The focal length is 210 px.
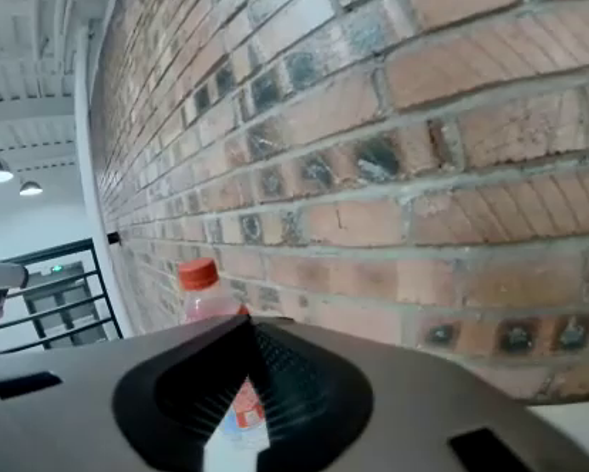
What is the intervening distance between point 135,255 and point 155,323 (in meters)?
0.418

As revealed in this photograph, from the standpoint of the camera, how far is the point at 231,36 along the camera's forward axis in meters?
0.236

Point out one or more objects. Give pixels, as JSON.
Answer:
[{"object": "bottle", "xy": [201, 287]}]

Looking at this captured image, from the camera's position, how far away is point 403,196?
0.638 feet

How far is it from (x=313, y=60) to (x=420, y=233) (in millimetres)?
210

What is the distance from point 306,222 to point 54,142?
5627 mm

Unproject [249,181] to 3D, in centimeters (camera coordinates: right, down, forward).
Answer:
(-6.5, -8.0, 30.3)

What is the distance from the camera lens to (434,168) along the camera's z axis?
17.2 centimetres

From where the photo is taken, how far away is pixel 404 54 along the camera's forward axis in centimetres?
14.8

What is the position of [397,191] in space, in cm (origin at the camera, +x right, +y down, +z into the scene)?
(9.8, -4.0, 19.6)

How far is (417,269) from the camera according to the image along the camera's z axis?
0.674ft

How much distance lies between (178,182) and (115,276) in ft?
3.682

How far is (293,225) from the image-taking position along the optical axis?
279 millimetres

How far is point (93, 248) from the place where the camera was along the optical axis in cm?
104.6

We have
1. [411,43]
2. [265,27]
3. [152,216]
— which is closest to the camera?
[411,43]

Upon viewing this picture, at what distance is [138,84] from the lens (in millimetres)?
474

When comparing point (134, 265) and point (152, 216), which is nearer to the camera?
point (152, 216)

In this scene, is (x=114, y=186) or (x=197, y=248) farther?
(x=114, y=186)
